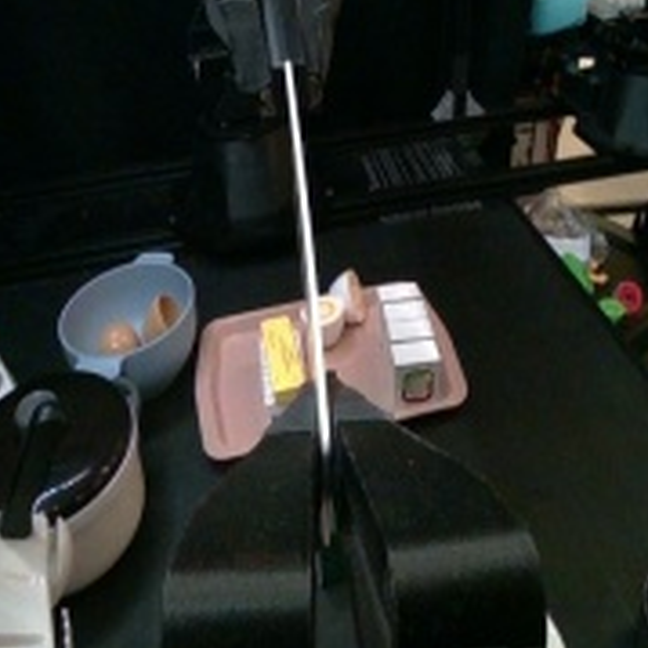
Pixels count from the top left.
What depth would a depth sensor at the camera report for the blue bowl seen at (128, 313) (cm)?
Answer:
55.2
Can you tell me which is farther away, the spot at (276, 197) or the spot at (135, 103)?
Answer:
spot at (135, 103)
Give the depth of the spot at (573, 110) relative to the camera. (in cm)
Answer:
73.2
For this image, determine the depth of the spot at (577, 164). (in cm)
Answer:
70.3
Say the depth of the spot at (52, 74). (in cm)
Answer:
73.7
Who's farther from the camera here, the spot at (247, 128) or the spot at (352, 150)?
Answer:
spot at (352, 150)
